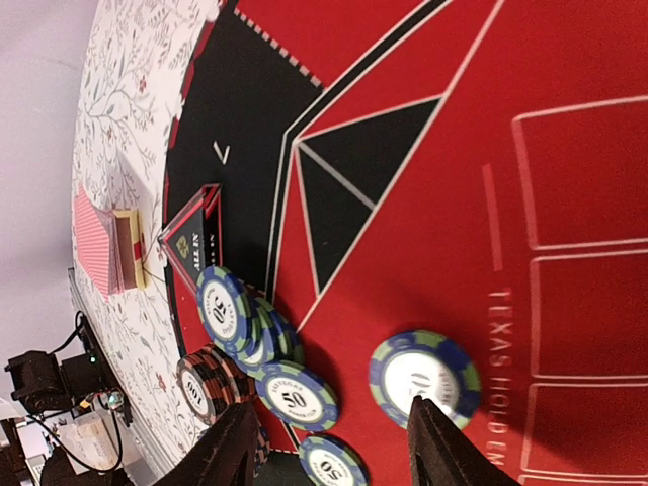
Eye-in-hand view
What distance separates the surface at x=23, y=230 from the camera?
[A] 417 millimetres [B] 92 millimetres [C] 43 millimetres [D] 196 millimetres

A

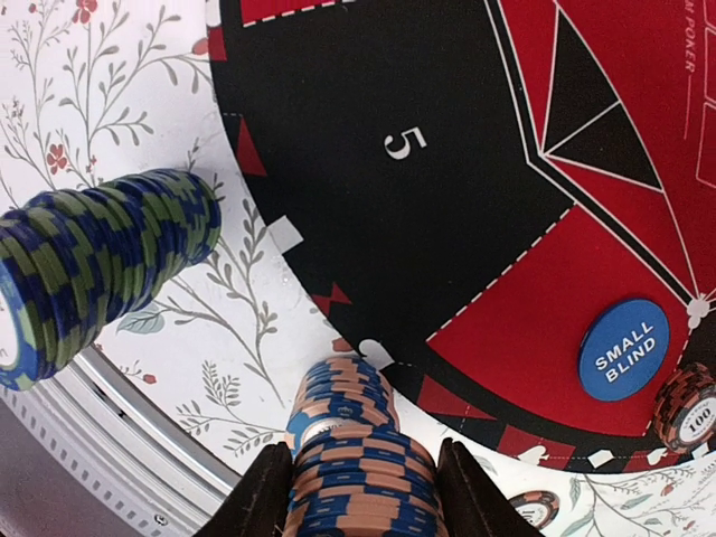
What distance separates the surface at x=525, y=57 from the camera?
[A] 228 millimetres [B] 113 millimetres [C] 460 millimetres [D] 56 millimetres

B

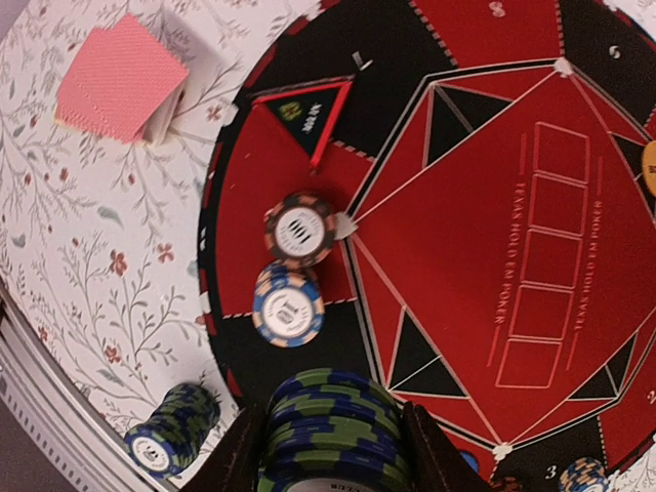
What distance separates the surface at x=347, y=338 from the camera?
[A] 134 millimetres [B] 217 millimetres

B

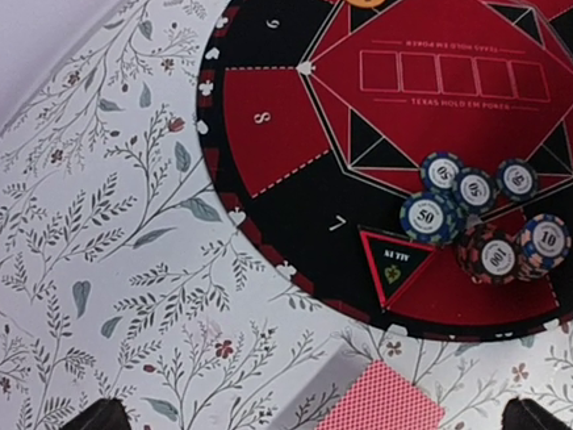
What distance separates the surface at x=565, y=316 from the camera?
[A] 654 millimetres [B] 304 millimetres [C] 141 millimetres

B

